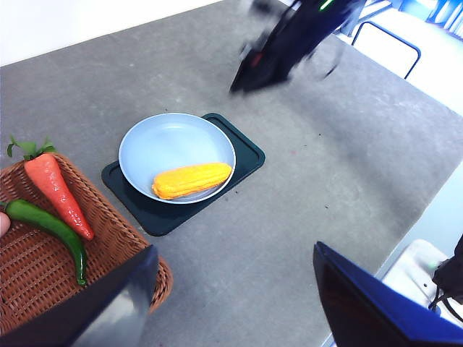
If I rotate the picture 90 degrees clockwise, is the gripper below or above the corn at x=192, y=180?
below
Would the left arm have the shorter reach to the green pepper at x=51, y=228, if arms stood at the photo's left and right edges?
yes
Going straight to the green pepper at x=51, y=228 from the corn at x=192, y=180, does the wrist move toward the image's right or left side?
left
